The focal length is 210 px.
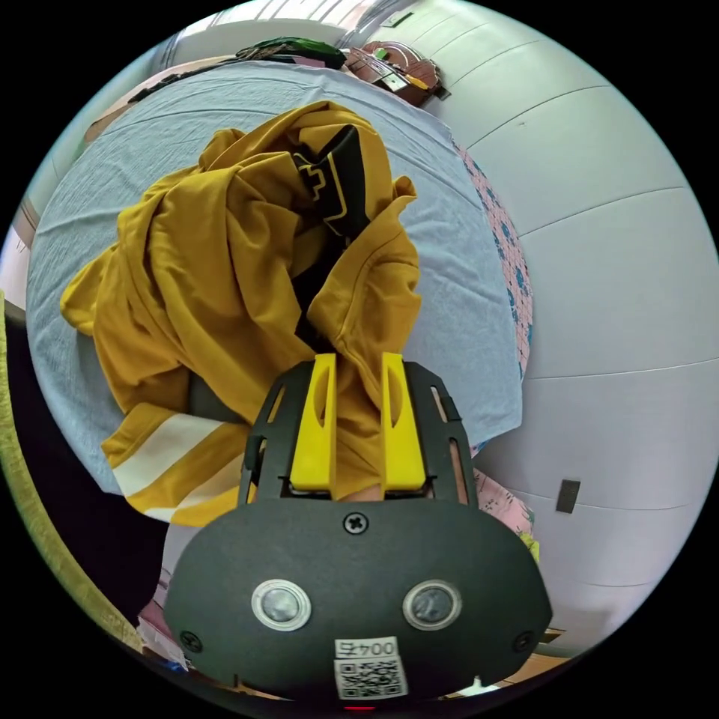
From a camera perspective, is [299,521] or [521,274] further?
[521,274]

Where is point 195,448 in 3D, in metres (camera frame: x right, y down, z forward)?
(-0.116, 0.057, 0.112)

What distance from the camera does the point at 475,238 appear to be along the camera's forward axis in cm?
39.6

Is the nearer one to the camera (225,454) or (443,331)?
(225,454)

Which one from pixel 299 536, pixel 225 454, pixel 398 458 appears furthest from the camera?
pixel 225 454

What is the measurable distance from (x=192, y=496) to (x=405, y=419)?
16.3 centimetres

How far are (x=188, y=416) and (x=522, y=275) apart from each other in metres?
0.874

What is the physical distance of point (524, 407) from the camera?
713mm

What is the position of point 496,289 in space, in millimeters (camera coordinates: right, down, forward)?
(312, -178, 407)

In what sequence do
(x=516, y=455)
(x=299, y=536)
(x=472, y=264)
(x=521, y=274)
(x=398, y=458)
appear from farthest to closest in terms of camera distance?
(x=516, y=455), (x=521, y=274), (x=472, y=264), (x=398, y=458), (x=299, y=536)

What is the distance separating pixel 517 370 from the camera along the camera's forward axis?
42.8 centimetres

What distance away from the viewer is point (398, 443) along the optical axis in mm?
72

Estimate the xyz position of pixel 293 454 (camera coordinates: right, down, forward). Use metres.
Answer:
(-0.024, 0.031, 0.069)

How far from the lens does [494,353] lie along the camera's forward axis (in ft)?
1.225

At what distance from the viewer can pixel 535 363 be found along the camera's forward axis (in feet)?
2.179

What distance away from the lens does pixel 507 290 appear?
0.455 meters

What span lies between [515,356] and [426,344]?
1.038ft

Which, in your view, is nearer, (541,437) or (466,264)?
(466,264)

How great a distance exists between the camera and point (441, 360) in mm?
296

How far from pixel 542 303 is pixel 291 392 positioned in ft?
3.031

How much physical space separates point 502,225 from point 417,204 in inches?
19.74

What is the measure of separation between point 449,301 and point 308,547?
1.151 feet

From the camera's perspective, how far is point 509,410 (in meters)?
0.397
